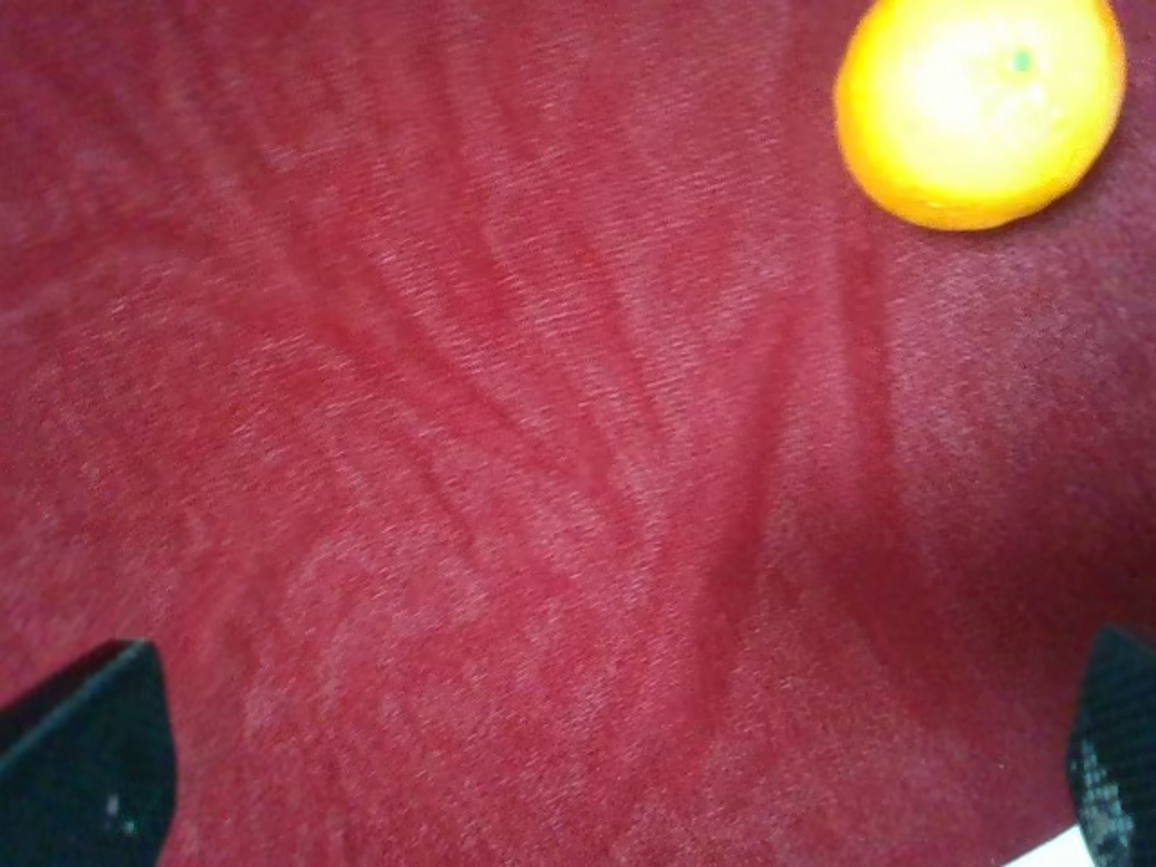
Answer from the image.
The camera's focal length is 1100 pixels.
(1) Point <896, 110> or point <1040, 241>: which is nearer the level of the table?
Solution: point <1040, 241>
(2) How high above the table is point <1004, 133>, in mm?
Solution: about 68 millimetres
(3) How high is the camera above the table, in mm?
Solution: about 359 millimetres
